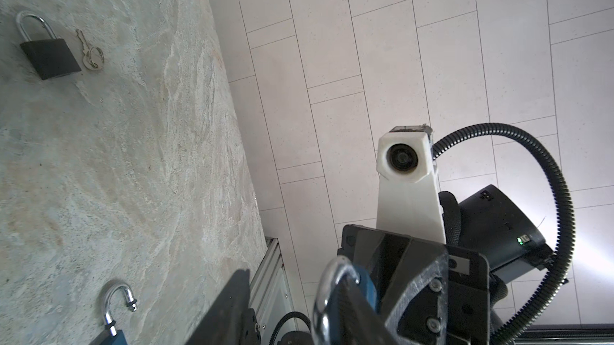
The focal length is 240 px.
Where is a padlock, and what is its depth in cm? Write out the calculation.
Location: (50, 57)
Opposite edges: (27, 56), (56, 37)
Span in the image = √((56 - 27)² + (56 - 37)²) = 35 px
Physical span ≈ 2.9 cm
Depth = focal length · physical span / span in the image = 240 · 2.9 / 35 = 19.9 cm
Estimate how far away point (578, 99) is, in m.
0.499
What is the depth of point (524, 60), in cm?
50.6
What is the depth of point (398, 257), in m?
0.166
